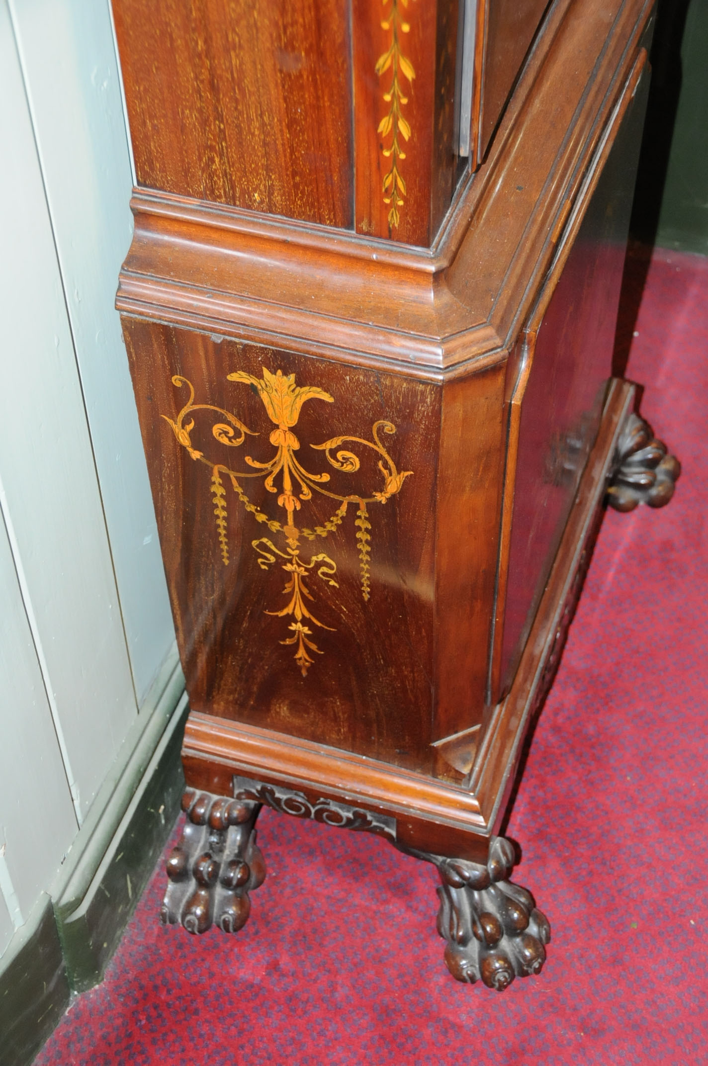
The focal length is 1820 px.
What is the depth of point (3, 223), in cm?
104.5
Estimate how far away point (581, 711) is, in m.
1.525
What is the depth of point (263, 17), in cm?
95.7
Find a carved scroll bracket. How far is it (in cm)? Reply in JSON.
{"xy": [314, 807], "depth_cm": 131.5}
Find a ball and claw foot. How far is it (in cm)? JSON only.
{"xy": [489, 920], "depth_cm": 133.0}
